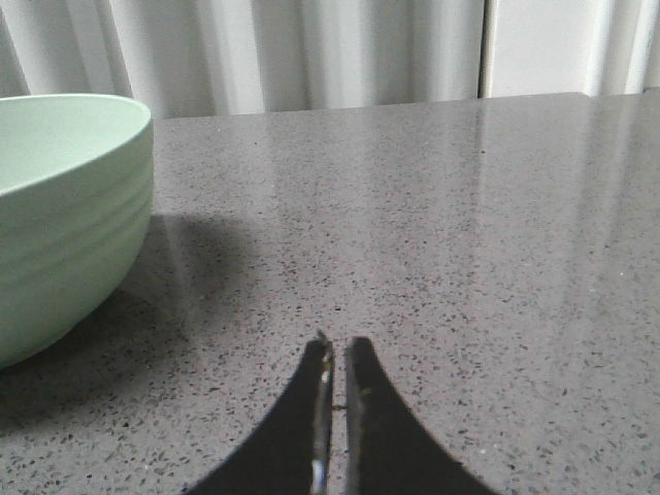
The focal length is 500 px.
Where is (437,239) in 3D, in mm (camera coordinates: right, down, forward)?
(65, 2, 315)

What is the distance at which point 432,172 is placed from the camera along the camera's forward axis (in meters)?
0.417

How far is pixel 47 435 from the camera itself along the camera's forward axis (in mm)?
199

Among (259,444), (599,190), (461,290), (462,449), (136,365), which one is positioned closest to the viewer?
(259,444)

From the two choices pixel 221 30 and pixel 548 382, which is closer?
pixel 548 382

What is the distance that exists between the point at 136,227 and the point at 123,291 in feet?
0.229

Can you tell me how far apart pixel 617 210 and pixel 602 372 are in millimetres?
163

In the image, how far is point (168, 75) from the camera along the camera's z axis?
63.3 centimetres

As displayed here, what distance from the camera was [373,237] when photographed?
32.4 centimetres

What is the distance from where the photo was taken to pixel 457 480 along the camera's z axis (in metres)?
0.064

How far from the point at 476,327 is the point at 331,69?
47.5 cm

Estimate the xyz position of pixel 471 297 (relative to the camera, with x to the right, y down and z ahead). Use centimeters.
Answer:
(7.0, 3.1, 25.9)

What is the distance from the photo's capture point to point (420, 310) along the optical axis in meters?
0.252

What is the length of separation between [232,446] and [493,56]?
21.91 inches

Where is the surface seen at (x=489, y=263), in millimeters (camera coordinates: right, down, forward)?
(88, 15, 286)

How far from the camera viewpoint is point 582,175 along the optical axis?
1.275 ft

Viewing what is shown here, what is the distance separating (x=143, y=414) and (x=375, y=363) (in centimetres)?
14.4

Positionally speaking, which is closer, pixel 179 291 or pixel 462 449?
pixel 462 449

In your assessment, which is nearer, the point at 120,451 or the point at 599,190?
the point at 120,451

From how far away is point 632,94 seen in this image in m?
0.589

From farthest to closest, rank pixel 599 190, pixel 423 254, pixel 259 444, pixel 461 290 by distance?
pixel 599 190 → pixel 423 254 → pixel 461 290 → pixel 259 444

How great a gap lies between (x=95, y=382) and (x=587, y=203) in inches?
12.35

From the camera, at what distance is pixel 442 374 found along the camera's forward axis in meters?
0.212
